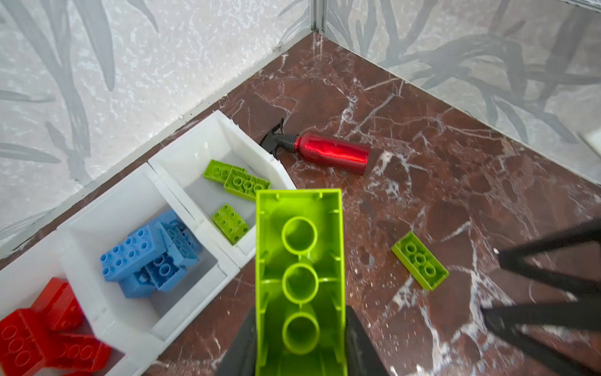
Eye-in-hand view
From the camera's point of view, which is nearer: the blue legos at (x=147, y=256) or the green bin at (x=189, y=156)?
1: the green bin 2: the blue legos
2
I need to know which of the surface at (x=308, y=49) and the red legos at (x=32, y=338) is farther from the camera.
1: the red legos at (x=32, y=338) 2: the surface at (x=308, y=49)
2
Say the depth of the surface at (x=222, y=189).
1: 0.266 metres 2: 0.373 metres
2
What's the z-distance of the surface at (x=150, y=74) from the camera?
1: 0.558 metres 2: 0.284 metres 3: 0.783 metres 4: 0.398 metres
4
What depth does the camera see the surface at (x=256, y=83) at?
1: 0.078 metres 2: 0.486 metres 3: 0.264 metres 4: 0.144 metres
2
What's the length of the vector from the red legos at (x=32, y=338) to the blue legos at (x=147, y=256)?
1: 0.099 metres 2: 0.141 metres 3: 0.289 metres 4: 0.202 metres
2
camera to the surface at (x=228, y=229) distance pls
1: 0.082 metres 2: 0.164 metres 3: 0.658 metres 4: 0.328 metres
4
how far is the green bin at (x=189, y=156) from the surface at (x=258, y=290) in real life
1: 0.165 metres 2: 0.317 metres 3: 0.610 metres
2
